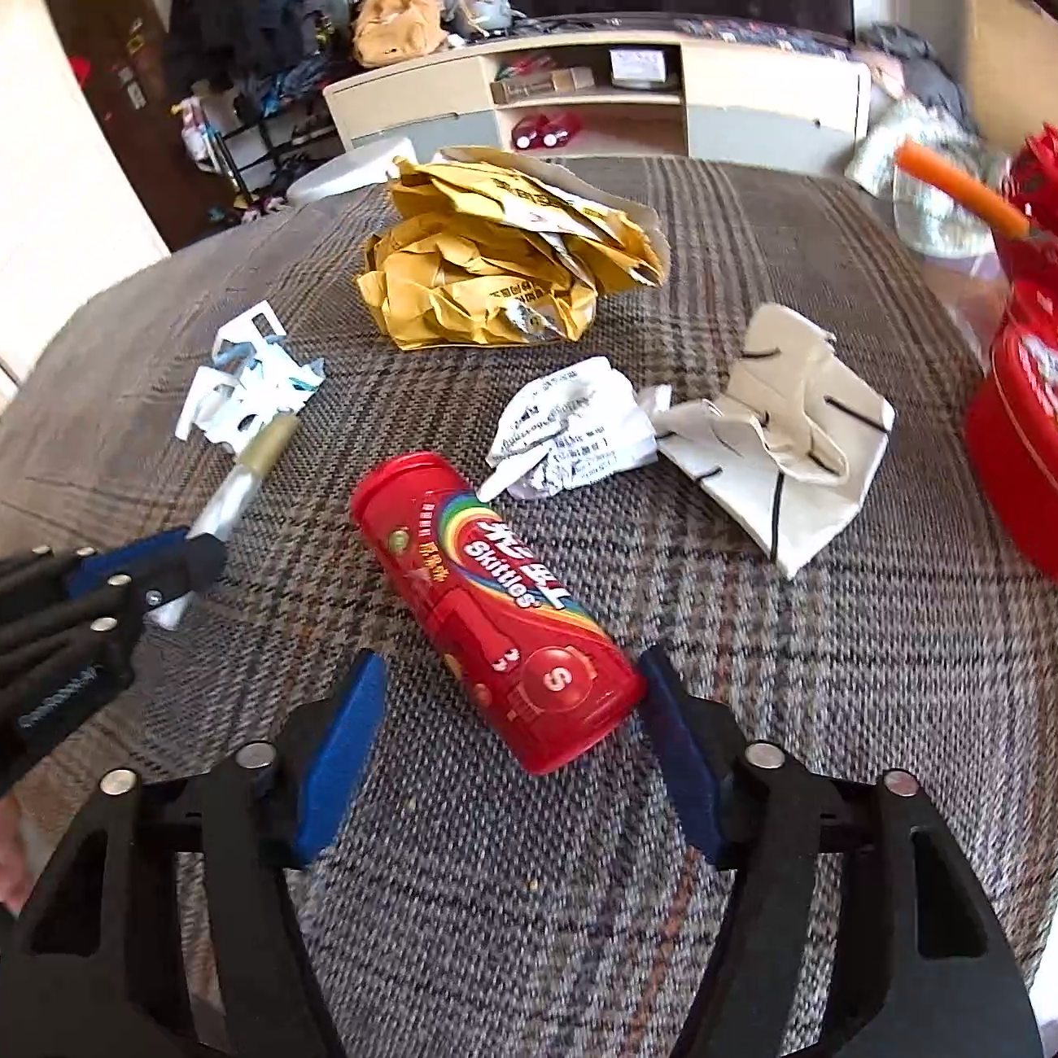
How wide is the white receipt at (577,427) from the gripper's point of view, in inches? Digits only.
1.8
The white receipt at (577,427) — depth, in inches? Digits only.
5.2
